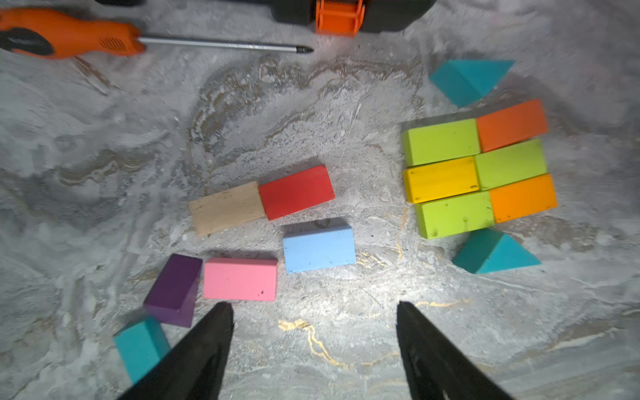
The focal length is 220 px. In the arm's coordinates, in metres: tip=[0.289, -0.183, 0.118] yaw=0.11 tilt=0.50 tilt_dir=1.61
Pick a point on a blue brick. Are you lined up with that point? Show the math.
Blue brick: pixel (325, 247)
Going straight down, the gripper lands at: (310, 256)
Error right in the image ~ 0.013 m
Error up in the image ~ 0.006 m
Image right, in the arm's axes = (cos(yaw), sin(yaw)) = (cos(0.11), sin(0.11)) = (0.994, 0.110)
Image up, in the arm's axes = (-sin(yaw), cos(yaw)) = (-0.110, 0.994)
Move = error right * image right + error up * image up = 0.013 * (0.994, 0.110) + 0.006 * (-0.110, 0.994) = (0.012, 0.007) m
Goal = tip + move = (0.289, -0.183) + (0.012, 0.007) = (0.301, -0.176) m
Distance to move = sqrt(0.012**2 + 0.007**2) = 0.014 m
Lined up (within 0.02 m)? 0.014 < 0.02, so yes
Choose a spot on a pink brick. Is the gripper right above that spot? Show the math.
Pink brick: pixel (236, 278)
Going straight down, the gripper lands at: (310, 256)
Error right in the image ~ -0.062 m
Error up in the image ~ -0.018 m
Image right, in the arm's axes = (cos(yaw), sin(yaw)) = (cos(0.11), sin(0.11)) = (0.994, 0.110)
Image up, in the arm's axes = (-sin(yaw), cos(yaw)) = (-0.110, 0.994)
Move = error right * image right + error up * image up = -0.062 * (0.994, 0.110) + (-0.018) * (-0.110, 0.994) = (-0.060, -0.025) m
Goal = tip + move = (0.289, -0.183) + (-0.060, -0.025) = (0.229, -0.208) m
Distance to move = sqrt((-0.060)**2 + (-0.025)**2) = 0.065 m
Lined up (within 0.02 m)? 0.065 >= 0.02, so no
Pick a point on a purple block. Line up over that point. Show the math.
Purple block: pixel (170, 302)
Going straight down, the gripper lands at: (310, 256)
Error right in the image ~ -0.111 m
Error up in the image ~ -0.031 m
Image right, in the arm's axes = (cos(yaw), sin(yaw)) = (cos(0.11), sin(0.11)) = (0.994, 0.110)
Image up, in the arm's axes = (-sin(yaw), cos(yaw)) = (-0.110, 0.994)
Move = error right * image right + error up * image up = -0.111 * (0.994, 0.110) + (-0.031) * (-0.110, 0.994) = (-0.107, -0.043) m
Goal = tip + move = (0.289, -0.183) + (-0.107, -0.043) = (0.182, -0.226) m
Distance to move = sqrt((-0.107)**2 + (-0.043)**2) = 0.115 m
Already lined up (within 0.02 m)? 0.115 >= 0.02, so no
